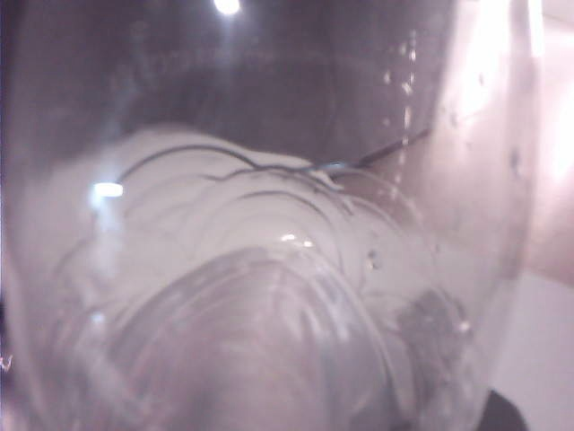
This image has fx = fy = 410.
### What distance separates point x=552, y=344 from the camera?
10.7 inches.

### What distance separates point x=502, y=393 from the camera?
9.6 inches.

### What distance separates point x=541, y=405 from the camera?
9.4 inches.

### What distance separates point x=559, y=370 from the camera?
10.1 inches.

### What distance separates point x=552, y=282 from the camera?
12.5 inches.

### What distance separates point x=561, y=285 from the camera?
12.4 inches.

